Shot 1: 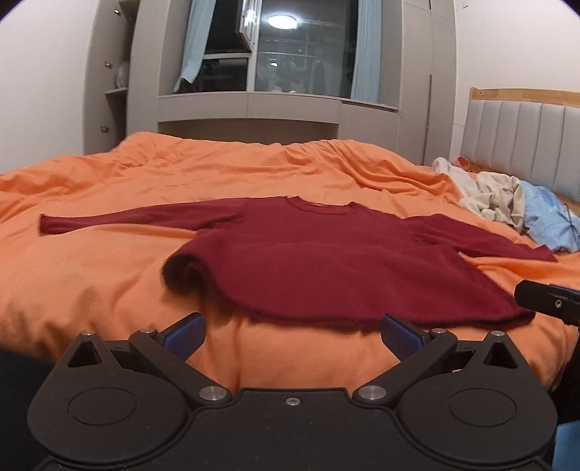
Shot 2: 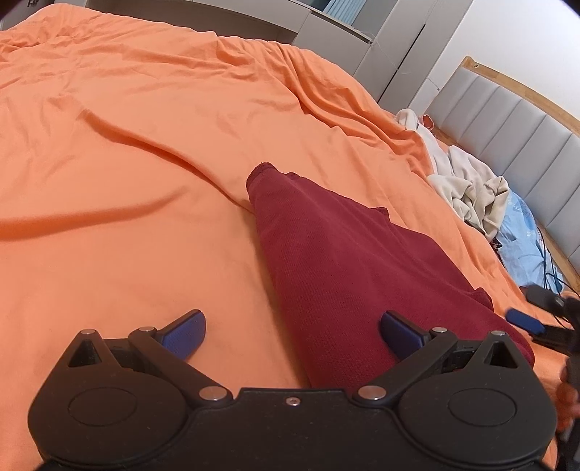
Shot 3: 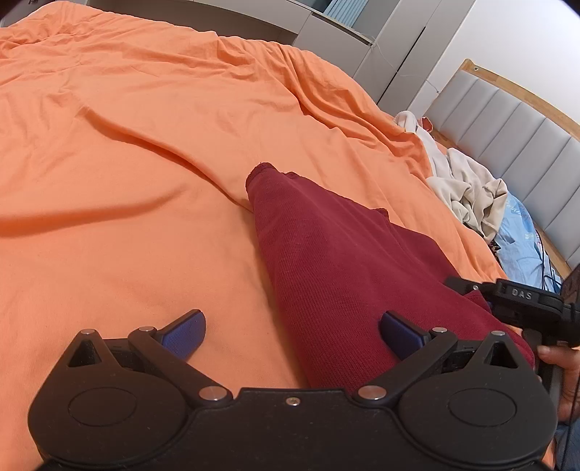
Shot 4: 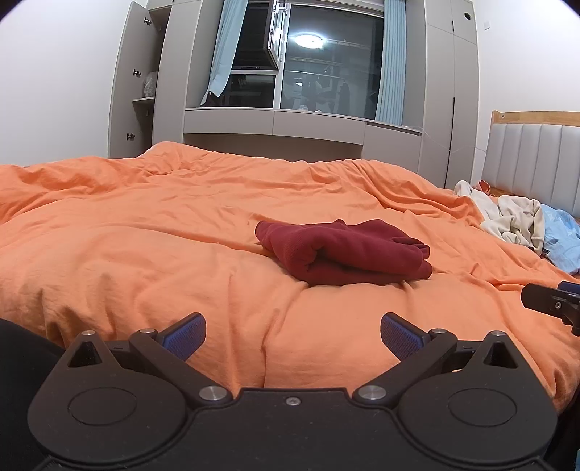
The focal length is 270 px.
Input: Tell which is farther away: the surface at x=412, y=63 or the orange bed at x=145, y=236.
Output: surface at x=412, y=63
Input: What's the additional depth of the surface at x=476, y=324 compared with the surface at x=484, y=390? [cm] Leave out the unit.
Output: 17.1
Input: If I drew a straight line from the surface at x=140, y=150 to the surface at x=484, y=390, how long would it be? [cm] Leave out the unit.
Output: 252.1
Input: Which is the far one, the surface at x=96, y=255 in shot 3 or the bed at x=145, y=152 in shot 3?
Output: bed at x=145, y=152 in shot 3
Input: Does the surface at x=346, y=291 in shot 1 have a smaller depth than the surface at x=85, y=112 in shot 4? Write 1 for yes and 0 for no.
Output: 1
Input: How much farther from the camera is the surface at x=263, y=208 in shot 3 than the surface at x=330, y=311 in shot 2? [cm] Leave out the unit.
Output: 6.7
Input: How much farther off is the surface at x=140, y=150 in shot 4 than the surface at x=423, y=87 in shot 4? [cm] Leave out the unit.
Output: 30.4
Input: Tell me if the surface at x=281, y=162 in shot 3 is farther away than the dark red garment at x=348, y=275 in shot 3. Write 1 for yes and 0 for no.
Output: 1
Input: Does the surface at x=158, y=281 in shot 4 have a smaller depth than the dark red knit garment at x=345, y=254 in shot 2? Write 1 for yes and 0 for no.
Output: 0
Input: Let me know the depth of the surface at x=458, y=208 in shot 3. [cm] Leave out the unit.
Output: 55.6
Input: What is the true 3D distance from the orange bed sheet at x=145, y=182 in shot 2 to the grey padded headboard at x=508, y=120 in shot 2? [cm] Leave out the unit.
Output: 136.3
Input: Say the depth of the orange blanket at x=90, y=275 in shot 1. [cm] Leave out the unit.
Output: 17.7
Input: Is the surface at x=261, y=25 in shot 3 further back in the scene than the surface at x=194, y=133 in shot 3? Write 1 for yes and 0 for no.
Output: 1
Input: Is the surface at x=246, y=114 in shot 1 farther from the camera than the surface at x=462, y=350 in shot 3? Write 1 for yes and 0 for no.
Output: 1
